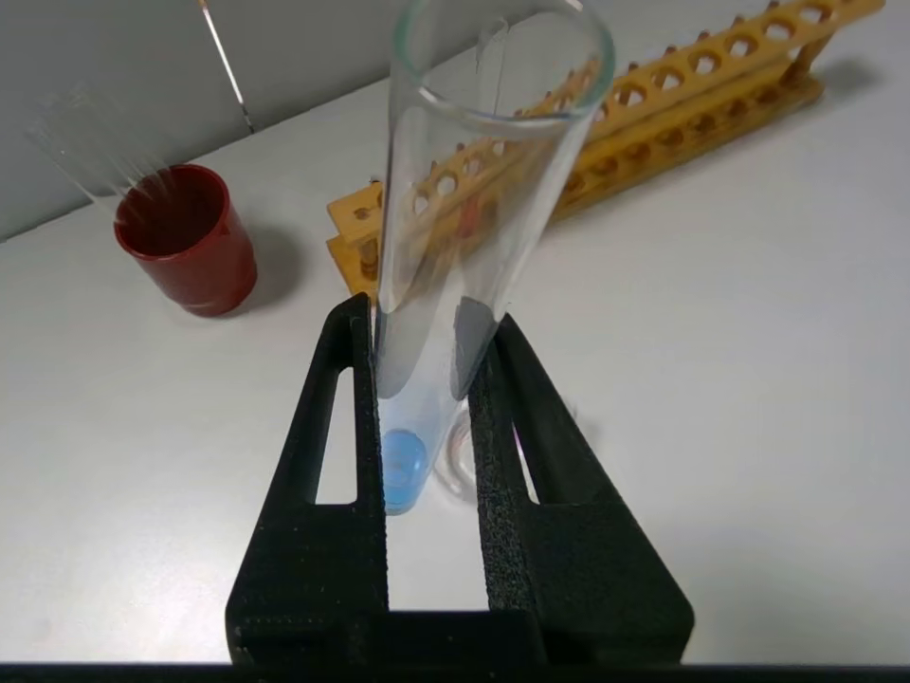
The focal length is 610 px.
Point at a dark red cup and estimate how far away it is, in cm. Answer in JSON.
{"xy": [178, 229], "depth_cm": 46.7}
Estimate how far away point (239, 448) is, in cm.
43.0
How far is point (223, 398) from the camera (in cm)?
44.8
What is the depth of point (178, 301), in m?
0.457
